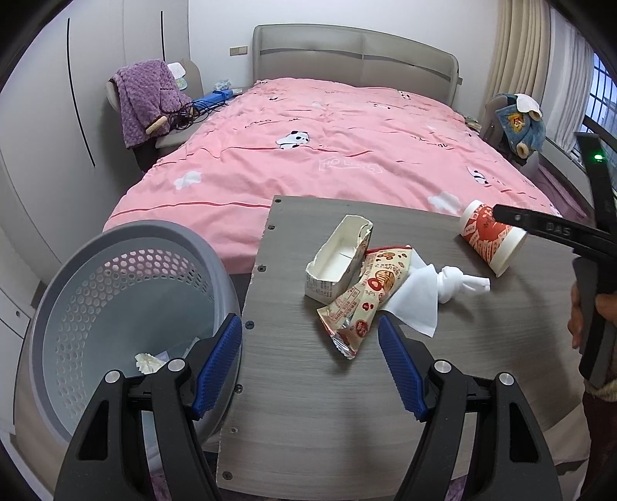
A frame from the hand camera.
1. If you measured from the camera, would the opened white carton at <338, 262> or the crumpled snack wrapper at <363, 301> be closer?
crumpled snack wrapper
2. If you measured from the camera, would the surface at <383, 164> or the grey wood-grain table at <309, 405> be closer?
grey wood-grain table at <309, 405>
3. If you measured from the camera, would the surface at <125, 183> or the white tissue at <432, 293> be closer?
white tissue at <432, 293>
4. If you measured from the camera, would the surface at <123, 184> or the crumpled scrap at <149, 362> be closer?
crumpled scrap at <149, 362>
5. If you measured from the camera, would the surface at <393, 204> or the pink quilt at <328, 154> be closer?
surface at <393, 204>
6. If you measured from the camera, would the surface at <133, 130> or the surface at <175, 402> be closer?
surface at <175, 402>
